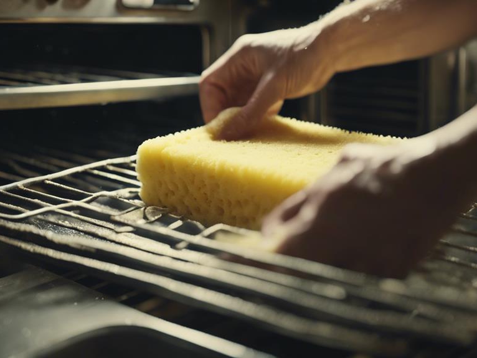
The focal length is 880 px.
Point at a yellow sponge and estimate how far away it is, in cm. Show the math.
Location: (238, 169)
Edge pixels: (142, 186), (398, 139)
Apparent span = √((398 − 142)² + (186 − 139)²) = 260 px
Actual span ≈ 18.0 cm
Depth = focal length × actual span / apparent span = 880 × 18.0 / 260 = 60.9 cm
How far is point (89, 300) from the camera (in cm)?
53.4
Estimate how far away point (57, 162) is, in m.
0.75
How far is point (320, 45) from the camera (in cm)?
70.9
